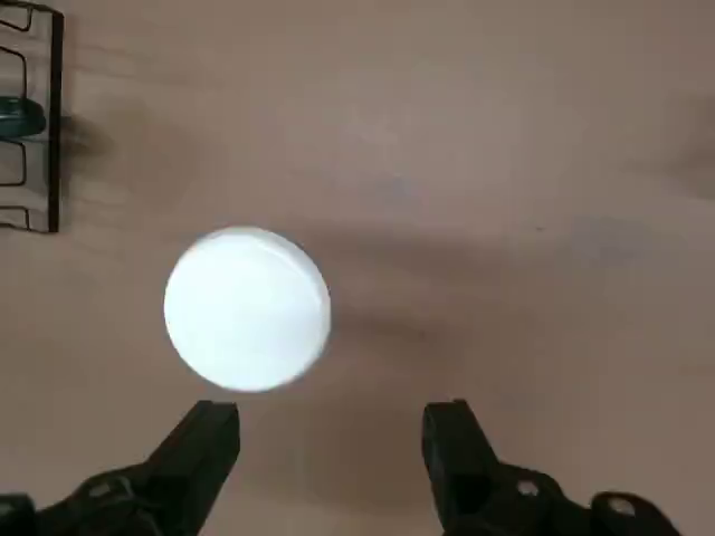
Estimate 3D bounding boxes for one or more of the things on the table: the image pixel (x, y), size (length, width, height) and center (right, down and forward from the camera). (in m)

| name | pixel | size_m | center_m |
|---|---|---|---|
| white round lid | [247, 309] | [0.168, 0.167, 0.039] | [-0.113, 0.045, 0.453] |

